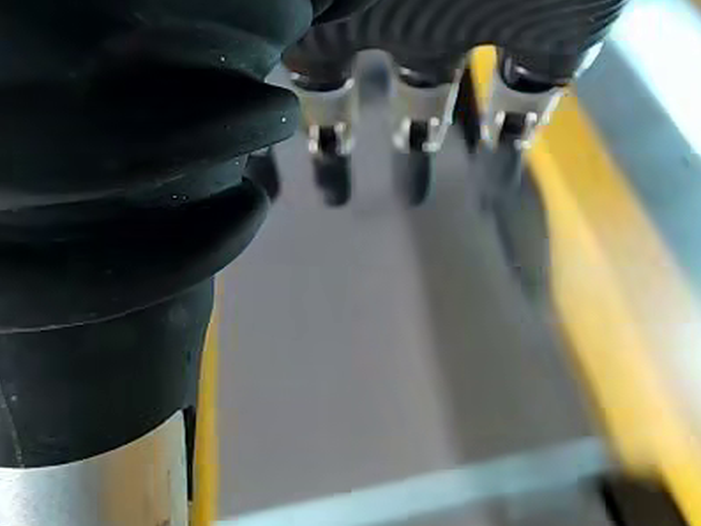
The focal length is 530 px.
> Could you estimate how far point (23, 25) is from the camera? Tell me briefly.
Point (23, 25) lies at roughly 43 mm from the camera.
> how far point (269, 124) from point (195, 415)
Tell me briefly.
Straight-line distance, point (269, 124) to point (195, 415): 52 mm.
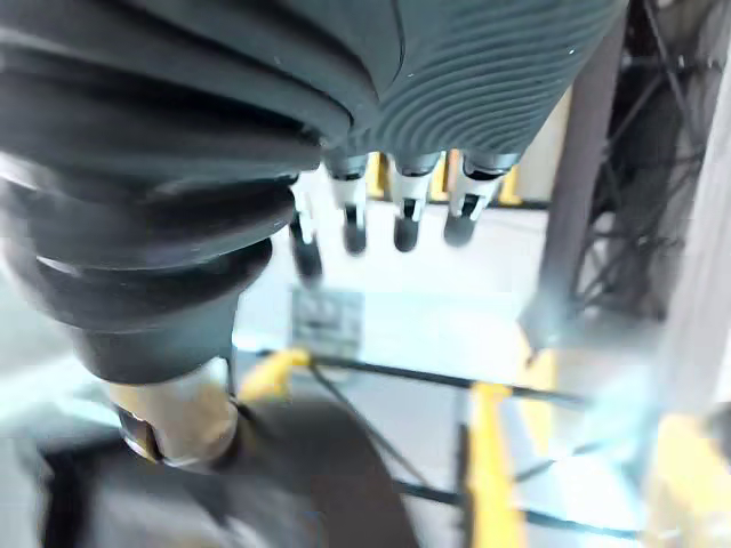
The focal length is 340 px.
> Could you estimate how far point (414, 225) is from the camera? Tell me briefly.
Point (414, 225) lies at roughly 164 mm from the camera.
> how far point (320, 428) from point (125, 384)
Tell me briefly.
Straight-line distance, point (320, 428) to point (125, 384): 117 mm.
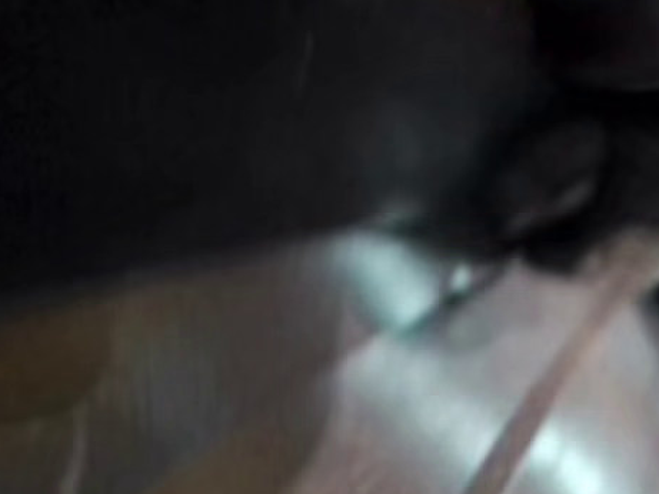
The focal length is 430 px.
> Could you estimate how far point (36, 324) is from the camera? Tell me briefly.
Point (36, 324) lies at roughly 75 mm from the camera.
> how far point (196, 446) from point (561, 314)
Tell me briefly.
Straight-line distance, point (196, 446) to point (561, 314): 116 mm.
